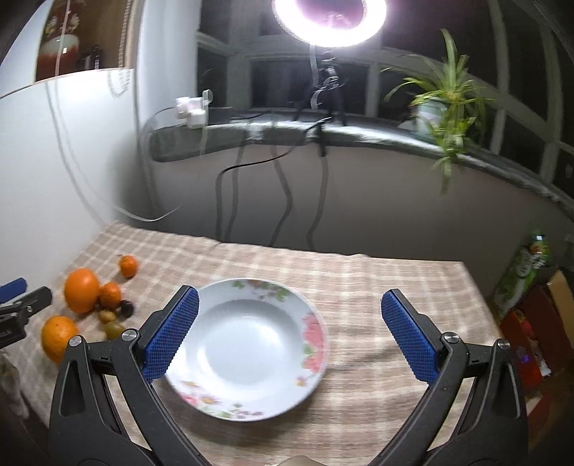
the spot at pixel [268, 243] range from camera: 54.7 centimeters
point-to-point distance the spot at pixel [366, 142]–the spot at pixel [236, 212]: 33.0 centimeters
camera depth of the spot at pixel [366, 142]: 38.4 centimeters
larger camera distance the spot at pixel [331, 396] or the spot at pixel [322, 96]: the spot at pixel [322, 96]
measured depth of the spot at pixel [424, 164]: 38.2 centimeters
